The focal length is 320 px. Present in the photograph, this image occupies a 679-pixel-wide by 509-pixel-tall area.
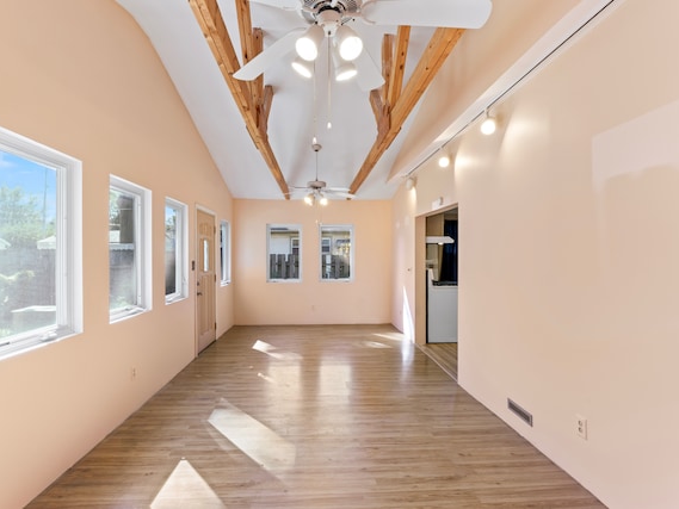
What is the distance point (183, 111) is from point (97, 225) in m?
2.19

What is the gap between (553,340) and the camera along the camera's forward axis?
2.32 metres

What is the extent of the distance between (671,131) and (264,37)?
340cm

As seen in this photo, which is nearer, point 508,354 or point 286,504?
point 286,504

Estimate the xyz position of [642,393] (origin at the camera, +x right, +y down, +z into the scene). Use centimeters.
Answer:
(153, 71, 172)

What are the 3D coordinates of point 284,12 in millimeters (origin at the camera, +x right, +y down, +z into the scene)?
(-529, -2291, 3025)

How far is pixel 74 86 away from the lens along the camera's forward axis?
6.87 feet

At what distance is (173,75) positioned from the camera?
11.6ft

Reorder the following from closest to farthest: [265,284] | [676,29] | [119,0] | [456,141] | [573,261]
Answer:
[676,29]
[573,261]
[119,0]
[456,141]
[265,284]

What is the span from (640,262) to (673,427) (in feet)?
2.55

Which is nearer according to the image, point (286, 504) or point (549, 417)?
point (286, 504)

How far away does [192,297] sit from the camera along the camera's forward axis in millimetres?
4369

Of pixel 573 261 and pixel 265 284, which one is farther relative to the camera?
pixel 265 284

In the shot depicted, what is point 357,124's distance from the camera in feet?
16.0

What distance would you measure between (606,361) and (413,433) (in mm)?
1453

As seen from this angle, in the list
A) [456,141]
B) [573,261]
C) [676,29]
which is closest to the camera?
[676,29]

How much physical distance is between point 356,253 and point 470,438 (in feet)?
15.0

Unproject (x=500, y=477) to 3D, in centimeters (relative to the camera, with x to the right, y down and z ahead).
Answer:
(104, 146, 217)

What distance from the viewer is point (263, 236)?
21.9 feet

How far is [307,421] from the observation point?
9.18 ft

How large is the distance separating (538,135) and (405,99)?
1236 millimetres

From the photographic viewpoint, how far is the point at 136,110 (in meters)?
2.86

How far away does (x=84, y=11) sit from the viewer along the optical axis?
2193mm
